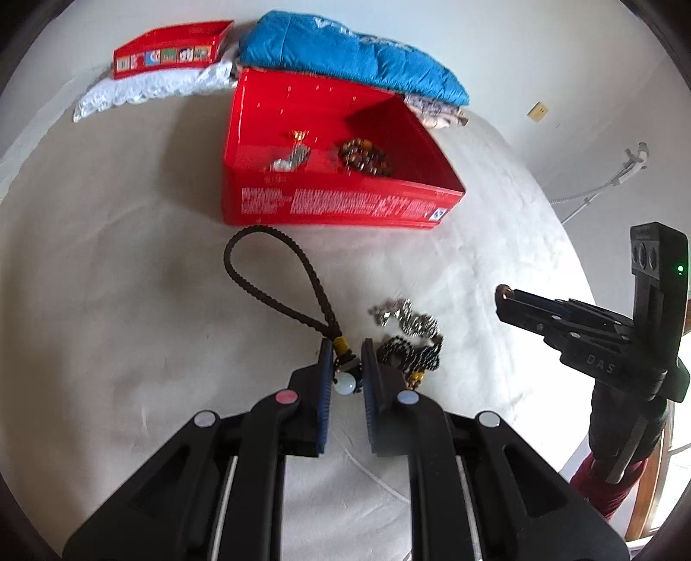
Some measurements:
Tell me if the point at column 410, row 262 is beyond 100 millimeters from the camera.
Yes.
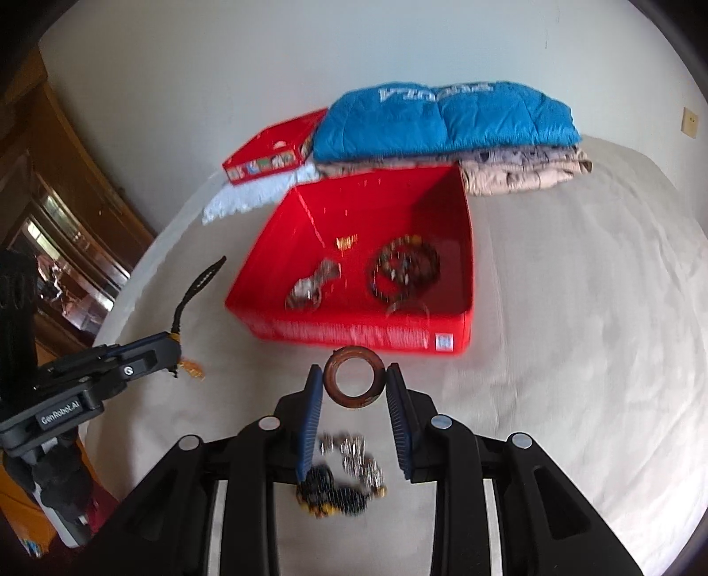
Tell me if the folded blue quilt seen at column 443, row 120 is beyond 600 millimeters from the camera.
No.
